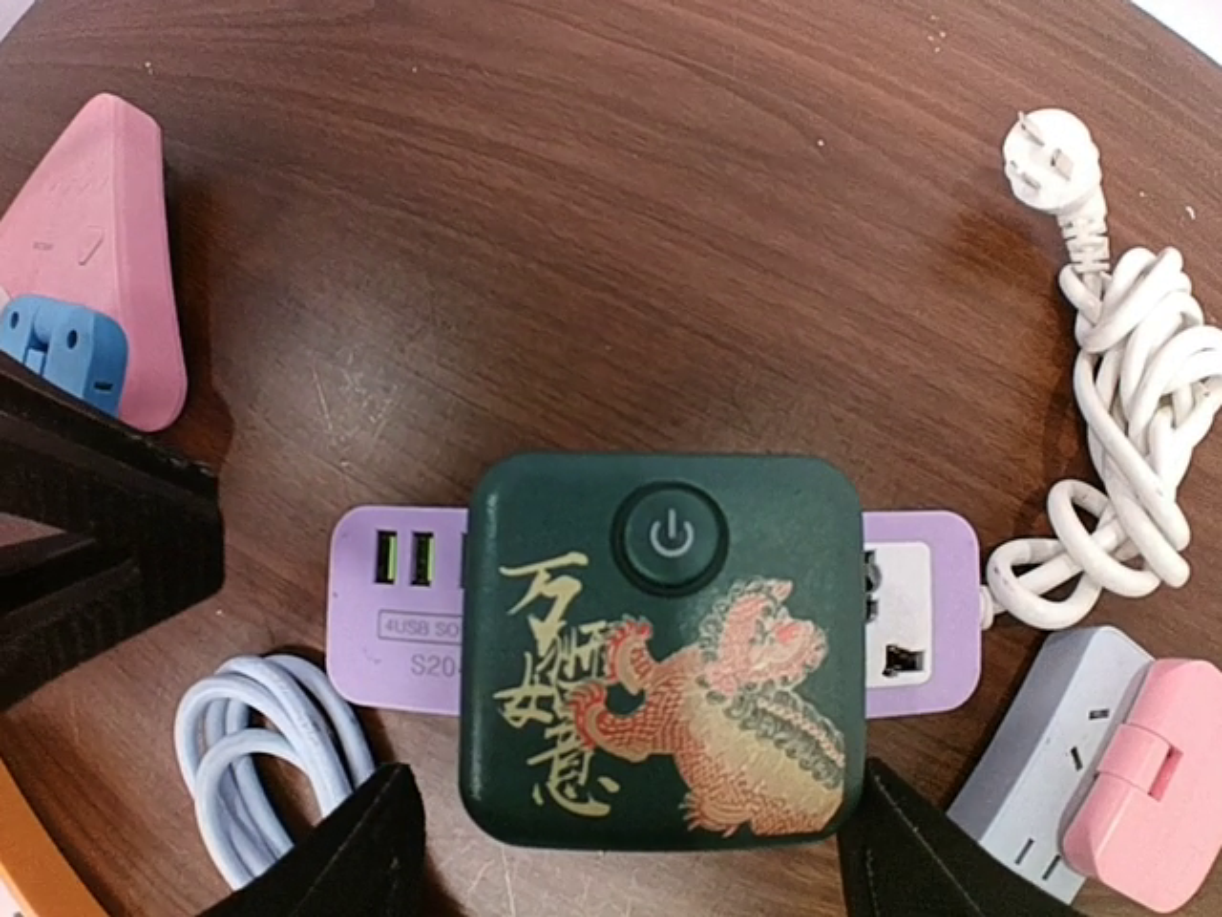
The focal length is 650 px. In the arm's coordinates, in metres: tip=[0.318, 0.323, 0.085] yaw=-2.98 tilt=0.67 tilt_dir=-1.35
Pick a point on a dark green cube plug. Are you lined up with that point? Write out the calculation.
Dark green cube plug: at (659, 640)
Where the gripper would land, going straight down: (630, 801)
Gap right in the picture ≈ 0.005 m
Gap up in the picture ≈ 0.026 m
Picture right, in the arm's axes = (cos(yaw), sin(yaw)) = (cos(-2.98), sin(-2.98)) = (-0.987, -0.161)
Picture up, in the arm's axes = (-sin(yaw), cos(yaw)) = (0.161, -0.987)
Move = gap right × picture right + gap up × picture up = 0.005 × (-0.987, -0.161) + 0.026 × (0.161, -0.987) = (-0.001, -0.026) m
Goal = tip + move = (0.318, 0.323) + (-0.001, -0.026) = (0.317, 0.297) m
Distance to move = √((-0.001)² + (-0.026)²) = 0.026 m
Lined up (within 0.02 m)? 0.026 ≥ 0.02, so no
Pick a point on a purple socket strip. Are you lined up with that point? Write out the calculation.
Purple socket strip: at (394, 602)
Where the gripper would land, going straight down: (630, 801)
Gap right in the picture ≈ -0.057 m
Gap up in the picture ≈ 0.033 m
Picture right, in the arm's axes = (cos(yaw), sin(yaw)) = (cos(-2.98), sin(-2.98)) = (-0.987, -0.161)
Picture up, in the arm's axes = (-sin(yaw), cos(yaw)) = (0.161, -0.987)
Move = gap right × picture right + gap up × picture up = -0.057 × (-0.987, -0.161) + 0.033 × (0.161, -0.987) = (0.062, -0.023) m
Goal = tip + move = (0.318, 0.323) + (0.062, -0.023) = (0.380, 0.300) m
Distance to move = √(0.062² + (-0.023)²) = 0.066 m
Lined up (within 0.02 m)? 0.066 ≥ 0.02, so no
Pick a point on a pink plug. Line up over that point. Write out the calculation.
Pink plug: at (1127, 784)
Where the gripper would land, going straight down: (630, 801)
Gap right in the picture ≈ 0.125 m
Gap up in the picture ≈ -0.024 m (measured parallel to the ground, though from here the point appears above the landing spot)
Picture right, in the arm's axes = (cos(yaw), sin(yaw)) = (cos(-2.98), sin(-2.98)) = (-0.987, -0.161)
Picture up, in the arm's axes = (-sin(yaw), cos(yaw)) = (0.161, -0.987)
Move = gap right × picture right + gap up × picture up = 0.125 × (-0.987, -0.161) + (-0.024) × (0.161, -0.987) = (-0.127, 0.004) m
Goal = tip + move = (0.318, 0.323) + (-0.127, 0.004) = (0.191, 0.327) m
Distance to move = √((-0.127)² + 0.004²) = 0.127 m
Already lined up (within 0.02 m)? 0.127 ≥ 0.02, so no
